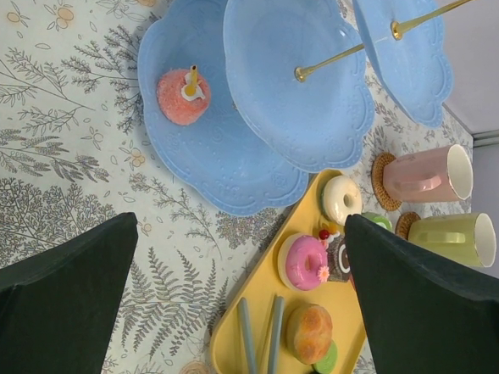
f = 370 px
Q1. A tool is carried from the brown bun straight over to the pink mug. Does it head left or right in the picture?
A1. right

Q2. If a flash went off at the camera, which object would its light reach first, the pink sugared doughnut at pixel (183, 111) or the pink mug?
A2. the pink sugared doughnut

Q3. Starting at the pink sugared doughnut in the picture, which horizontal direction leads away from the brown bun, right or left?
A3. left

Q4. With the camera's leftward direction counted as positive, is the sideways correction the gripper needs to line up with the pink sugared doughnut positive or negative?
A4. positive

Q5. Does reaching the pink sugared doughnut with the camera take a longer move than reaching the pink mug?
A5. no

Q6. Which half of the picture would contain the part of the yellow tray at pixel (335, 295), right or left, after a flip that keeps the left and right edges where they are?
A6. right

